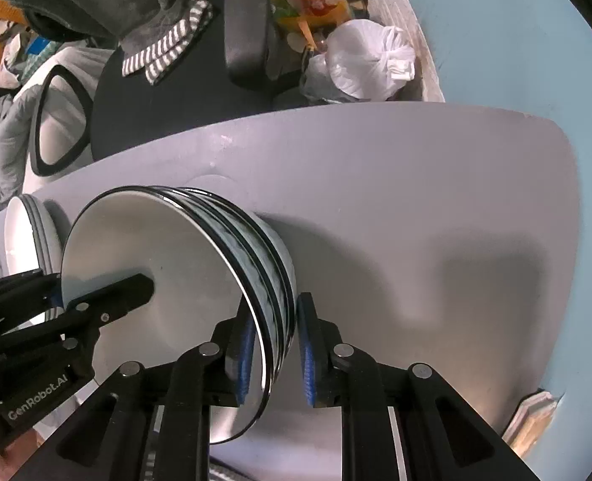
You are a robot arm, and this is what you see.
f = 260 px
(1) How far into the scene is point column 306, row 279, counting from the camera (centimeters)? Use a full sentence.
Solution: The distance between the lens and point column 306, row 279 is 16.5 cm.
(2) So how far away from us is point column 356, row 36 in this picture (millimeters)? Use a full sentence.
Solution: In camera coordinates, point column 356, row 36 has a depth of 401 mm.
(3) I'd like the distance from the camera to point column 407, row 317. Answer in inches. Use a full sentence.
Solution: Along the camera's viewing axis, point column 407, row 317 is 6.1 in out.
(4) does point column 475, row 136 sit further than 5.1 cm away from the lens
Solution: Yep
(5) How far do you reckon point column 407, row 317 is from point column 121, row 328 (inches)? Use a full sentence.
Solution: The segment joining point column 407, row 317 and point column 121, row 328 has a length of 6.9 in.
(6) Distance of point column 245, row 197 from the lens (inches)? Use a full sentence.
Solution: The z-distance from the camera to point column 245, row 197 is 6.5 in.
